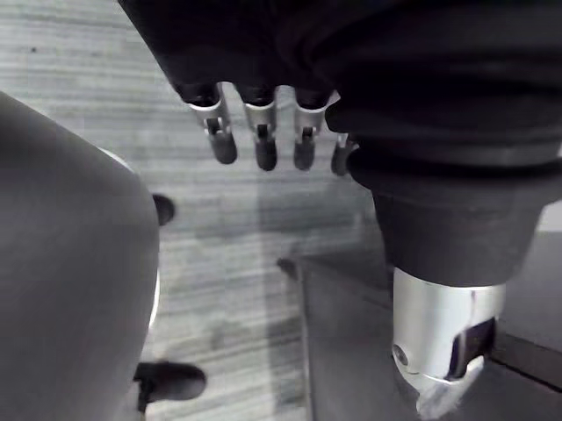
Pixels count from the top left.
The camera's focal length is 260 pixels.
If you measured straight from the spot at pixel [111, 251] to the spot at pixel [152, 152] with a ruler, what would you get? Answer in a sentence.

Between the spot at pixel [111, 251] and the spot at pixel [152, 152], the distance is 18.9 in.

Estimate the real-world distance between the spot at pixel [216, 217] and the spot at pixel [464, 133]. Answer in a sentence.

The distance of the spot at pixel [216, 217] from the spot at pixel [464, 133] is about 22.5 in.

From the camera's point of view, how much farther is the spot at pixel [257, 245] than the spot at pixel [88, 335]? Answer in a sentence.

Relative to the camera, the spot at pixel [257, 245] is deeper than the spot at pixel [88, 335] by 19.9 in.

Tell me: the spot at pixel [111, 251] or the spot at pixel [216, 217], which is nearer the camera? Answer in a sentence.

Out of the spot at pixel [111, 251] and the spot at pixel [216, 217], closest to the camera is the spot at pixel [111, 251].

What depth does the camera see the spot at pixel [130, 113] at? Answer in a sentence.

Seen from the camera, the spot at pixel [130, 113] lies at a depth of 20.7 in.

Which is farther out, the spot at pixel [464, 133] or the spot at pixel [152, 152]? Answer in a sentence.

Of the spot at pixel [464, 133] and the spot at pixel [152, 152], the one with the larger depth is the spot at pixel [152, 152].

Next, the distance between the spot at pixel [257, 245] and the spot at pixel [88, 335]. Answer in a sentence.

The distance from the spot at pixel [257, 245] to the spot at pixel [88, 335] is 19.9 in.

